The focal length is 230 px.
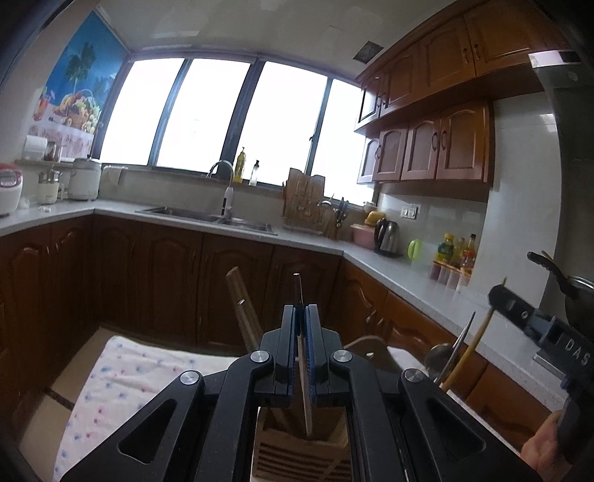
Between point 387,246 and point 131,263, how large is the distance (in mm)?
1528

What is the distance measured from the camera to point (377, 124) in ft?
4.822

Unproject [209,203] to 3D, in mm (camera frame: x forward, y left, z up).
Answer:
(1522, 613, 336)

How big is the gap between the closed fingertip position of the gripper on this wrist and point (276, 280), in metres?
1.024

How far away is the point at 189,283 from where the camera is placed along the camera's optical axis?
107.0 centimetres

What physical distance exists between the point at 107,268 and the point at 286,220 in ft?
3.835

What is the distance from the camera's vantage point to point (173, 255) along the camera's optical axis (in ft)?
3.381

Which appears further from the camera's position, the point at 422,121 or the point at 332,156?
the point at 332,156

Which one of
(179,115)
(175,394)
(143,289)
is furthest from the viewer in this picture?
(179,115)

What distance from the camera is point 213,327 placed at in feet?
3.769

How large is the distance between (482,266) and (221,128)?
180.8 centimetres

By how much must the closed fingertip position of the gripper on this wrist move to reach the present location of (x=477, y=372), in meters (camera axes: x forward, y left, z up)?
(0.275, -0.448, -0.266)

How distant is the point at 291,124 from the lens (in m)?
1.535

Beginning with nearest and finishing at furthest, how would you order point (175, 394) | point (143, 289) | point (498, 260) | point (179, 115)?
point (175, 394) < point (498, 260) < point (143, 289) < point (179, 115)

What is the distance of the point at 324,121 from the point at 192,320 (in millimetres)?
1652

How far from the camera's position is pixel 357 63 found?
1.293 meters

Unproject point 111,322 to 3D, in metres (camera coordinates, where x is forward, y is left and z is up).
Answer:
(1.041, 1.123, -0.420)

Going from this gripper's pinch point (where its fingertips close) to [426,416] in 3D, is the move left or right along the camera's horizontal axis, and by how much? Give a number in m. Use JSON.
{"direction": "right", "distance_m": 0.036}

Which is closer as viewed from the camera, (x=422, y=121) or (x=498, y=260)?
(x=498, y=260)

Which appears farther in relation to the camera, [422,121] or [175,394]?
[422,121]

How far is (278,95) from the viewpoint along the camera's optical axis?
146.7 cm

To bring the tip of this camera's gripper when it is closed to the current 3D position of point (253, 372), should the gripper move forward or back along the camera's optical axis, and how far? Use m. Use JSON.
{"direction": "back", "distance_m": 0.060}

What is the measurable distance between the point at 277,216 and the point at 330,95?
3.626ft

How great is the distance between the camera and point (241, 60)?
1.368 meters

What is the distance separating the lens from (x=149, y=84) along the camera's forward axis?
1.301 m

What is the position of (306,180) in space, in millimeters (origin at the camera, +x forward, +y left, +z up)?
(1551, -51, 486)

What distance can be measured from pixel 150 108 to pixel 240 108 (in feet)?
2.611
